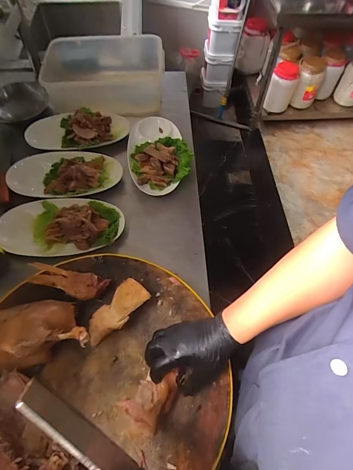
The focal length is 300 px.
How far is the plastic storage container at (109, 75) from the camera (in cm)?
97.0
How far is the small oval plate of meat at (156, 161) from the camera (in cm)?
88.5
